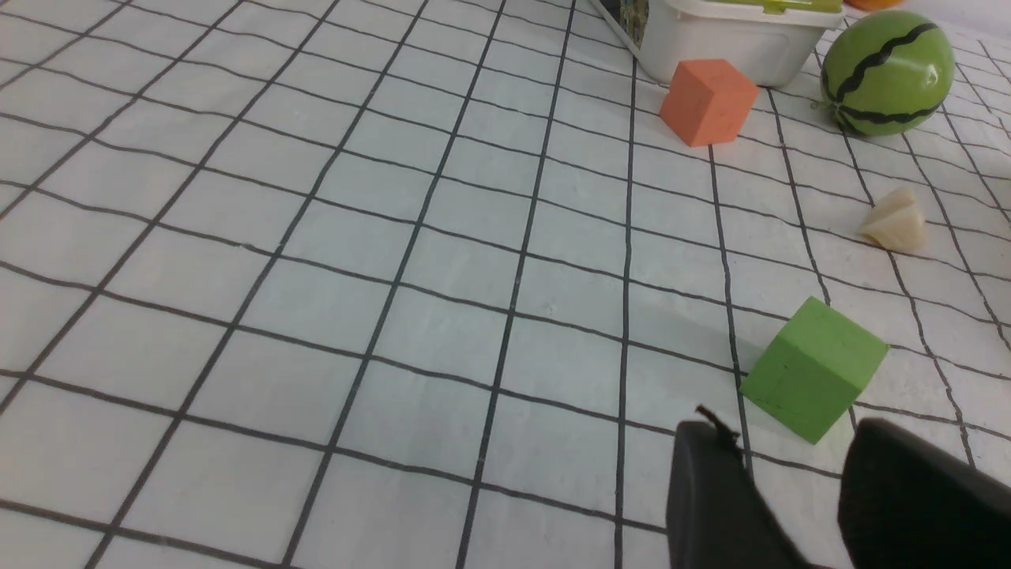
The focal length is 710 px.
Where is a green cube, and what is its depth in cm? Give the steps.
Location: (809, 378)
Opposite edges: (779, 420), (850, 320)
Size in the image = sqrt((850 - 779)^2 + (420 - 320)^2) = 123 px
Real size ≈ 4.7 cm
Distance from the camera = focal length * real size / size in the image = 710 * 4.7 / 123 = 27.1 cm
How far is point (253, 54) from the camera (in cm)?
39.4
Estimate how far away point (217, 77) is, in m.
0.368
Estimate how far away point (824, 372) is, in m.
0.260
